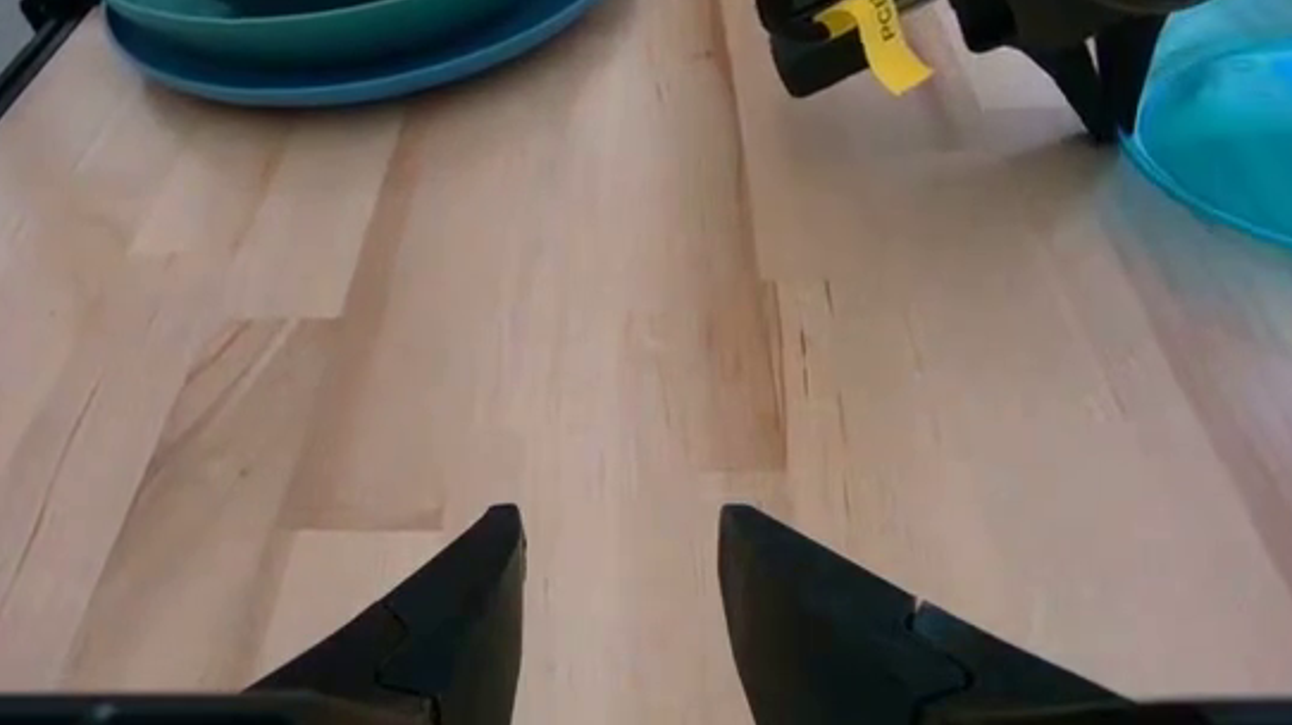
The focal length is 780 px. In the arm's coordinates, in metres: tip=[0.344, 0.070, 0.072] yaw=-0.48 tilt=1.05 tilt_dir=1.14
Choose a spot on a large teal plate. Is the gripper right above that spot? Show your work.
Large teal plate: pixel (361, 34)
Spot straight below the gripper: (639, 718)
Offset right in the picture ~ -0.096 m
Offset up in the picture ~ 0.253 m
Picture right, in the arm's axes = (cos(yaw), sin(yaw)) = (cos(-0.48), sin(-0.48)) = (0.887, -0.462)
Picture up, in the arm's axes = (-sin(yaw), cos(yaw)) = (0.462, 0.887)
Move = offset right * picture right + offset up * picture up = -0.096 * (0.887, -0.462) + 0.253 * (0.462, 0.887) = (0.032, 0.269) m
Target = tip + move = (0.344, 0.070) + (0.032, 0.269) = (0.376, 0.339) m
Length of the move = sqrt(0.032**2 + 0.269**2) = 0.271 m
Lined up (within 0.02 m)? 0.271 >= 0.02, so no
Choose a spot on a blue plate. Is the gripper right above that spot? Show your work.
Blue plate: pixel (323, 87)
Spot straight below the gripper: (639, 718)
Offset right in the picture ~ -0.114 m
Offset up in the picture ~ 0.242 m
Picture right, in the arm's axes = (cos(yaw), sin(yaw)) = (cos(-0.48), sin(-0.48)) = (0.887, -0.462)
Picture up, in the arm's axes = (-sin(yaw), cos(yaw)) = (0.462, 0.887)
Move = offset right * picture right + offset up * picture up = -0.114 * (0.887, -0.462) + 0.242 * (0.462, 0.887) = (0.011, 0.267) m
Target = tip + move = (0.344, 0.070) + (0.011, 0.267) = (0.355, 0.337) m
Length of the move = sqrt(0.011**2 + 0.267**2) = 0.267 m
Lined up (within 0.02 m)? 0.267 >= 0.02, so no
